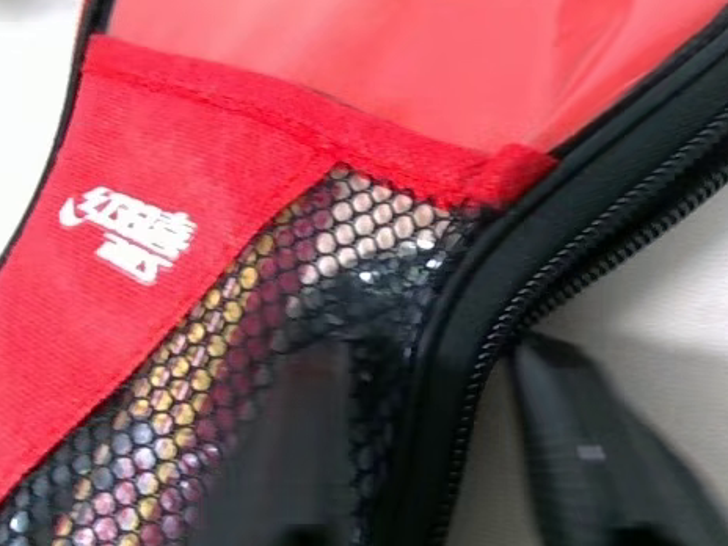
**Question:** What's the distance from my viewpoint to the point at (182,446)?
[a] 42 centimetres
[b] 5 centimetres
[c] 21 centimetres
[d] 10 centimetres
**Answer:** [d] 10 centimetres

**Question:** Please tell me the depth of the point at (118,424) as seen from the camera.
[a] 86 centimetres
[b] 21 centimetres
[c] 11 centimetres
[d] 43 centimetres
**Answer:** [c] 11 centimetres

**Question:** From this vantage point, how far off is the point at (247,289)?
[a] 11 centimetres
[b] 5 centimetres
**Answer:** [a] 11 centimetres

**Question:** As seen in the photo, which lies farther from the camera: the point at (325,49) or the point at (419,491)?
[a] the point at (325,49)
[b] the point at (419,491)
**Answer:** [a] the point at (325,49)

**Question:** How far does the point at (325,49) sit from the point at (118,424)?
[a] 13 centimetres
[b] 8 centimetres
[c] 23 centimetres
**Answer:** [b] 8 centimetres

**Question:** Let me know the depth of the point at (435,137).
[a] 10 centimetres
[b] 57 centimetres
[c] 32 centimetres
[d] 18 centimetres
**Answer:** [a] 10 centimetres

